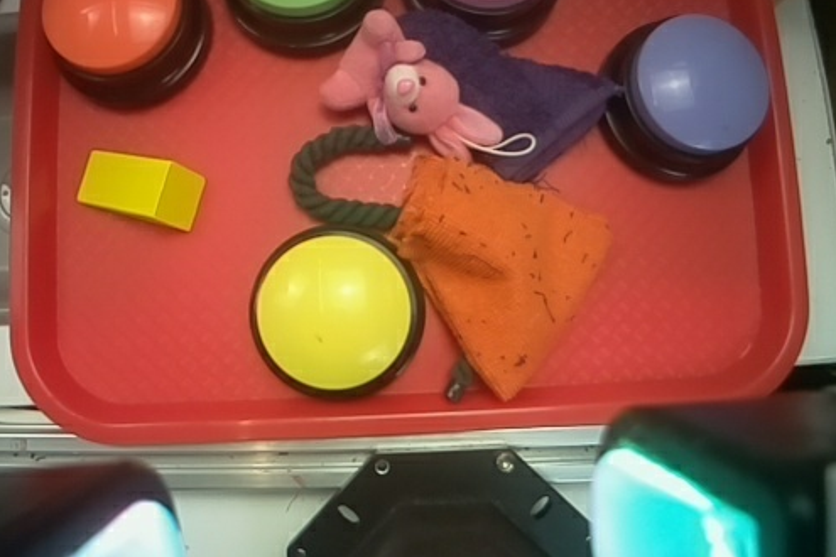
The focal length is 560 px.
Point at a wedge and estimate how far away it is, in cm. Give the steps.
Pixel: (142, 189)
Endpoints: (133, 218), (149, 158)
Span in pixels = sqrt((149 - 133)^2 + (218 - 158)^2) = 62 px
Real span ≈ 3.1 cm
Depth = focal length * real span / span in pixels = 560 * 3.1 / 62 = 28.0 cm
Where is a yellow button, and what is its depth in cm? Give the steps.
Pixel: (335, 309)
Endpoints: (250, 313), (424, 313)
Span in pixels = 424 - 250 = 174 px
Real span ≈ 8.2 cm
Depth = focal length * real span / span in pixels = 560 * 8.2 / 174 = 26.4 cm
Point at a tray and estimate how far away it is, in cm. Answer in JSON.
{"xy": [694, 340], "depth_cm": 29.5}
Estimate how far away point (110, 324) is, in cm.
28.9
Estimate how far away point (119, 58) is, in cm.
26.3
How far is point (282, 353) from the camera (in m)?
0.25
